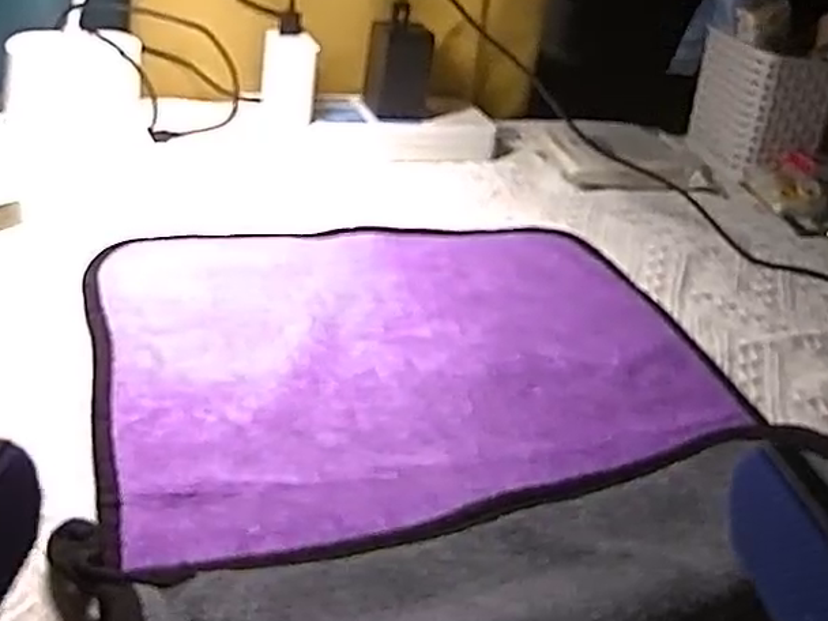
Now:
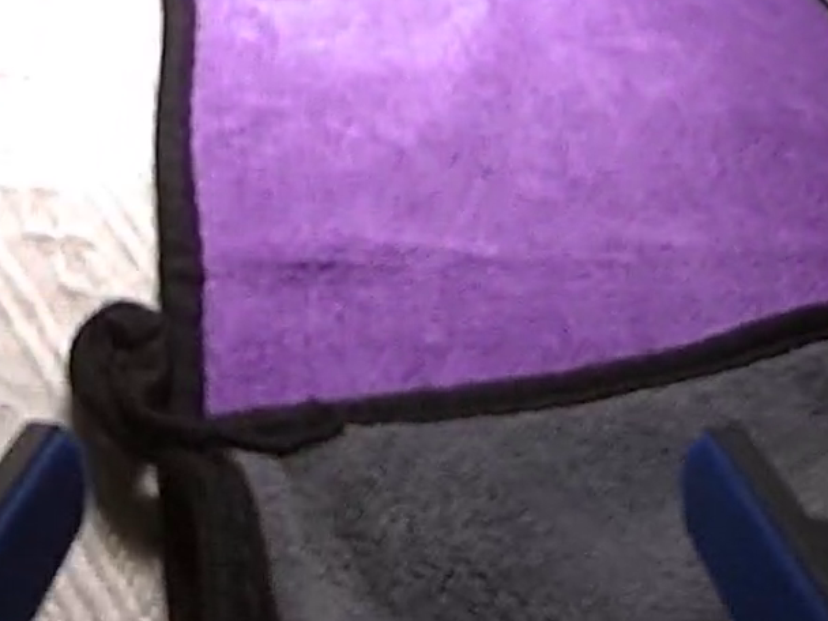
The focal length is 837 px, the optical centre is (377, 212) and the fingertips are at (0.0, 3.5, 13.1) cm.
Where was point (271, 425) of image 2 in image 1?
[157, 574]
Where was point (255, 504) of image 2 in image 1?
[142, 608]
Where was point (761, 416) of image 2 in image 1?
[469, 558]
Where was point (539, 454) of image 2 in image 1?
[307, 583]
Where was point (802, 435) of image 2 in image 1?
[501, 567]
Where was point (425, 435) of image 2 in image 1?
[240, 574]
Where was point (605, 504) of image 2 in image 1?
[346, 607]
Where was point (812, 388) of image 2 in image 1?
[512, 540]
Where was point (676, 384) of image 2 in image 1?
[409, 544]
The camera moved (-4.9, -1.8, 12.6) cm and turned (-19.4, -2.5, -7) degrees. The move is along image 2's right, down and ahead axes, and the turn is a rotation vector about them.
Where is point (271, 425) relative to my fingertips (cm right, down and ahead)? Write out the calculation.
Match in image 1: (157, 574)
Lens distortion: too large to triangulate
Depth by eye ~ 14.3 cm
Right of the camera = (x - centre x) * depth / focal length = (271 - 377) * 14.3 / 837 = -1.8 cm
Down from the camera = (y - centre y) * depth / focal length = (425 - 212) * 14.3 / 837 = 3.6 cm
Offset = (right, down, depth) - fingertips = (-1.8, 3.6, 14.3) - (0.0, 3.5, 13.1) = (-1.8, 0.1, 1.2) cm
Would closing now pinch that exact spot? maybe
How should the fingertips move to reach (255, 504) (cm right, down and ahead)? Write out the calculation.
Match in image 1: (142, 608)
Lens distortion: too large to triangulate
Depth by eye ~ 12.0 cm
Right of the camera ~ -1.8 cm
Down from the camera ~ 4.4 cm
Offset = (right, down, depth) - fingertips = (-1.8, 4.4, 12.0) - (0.0, 3.5, 13.1) = (-1.8, 0.9, -1.1) cm
Would closing now pinch that exact spot? yes
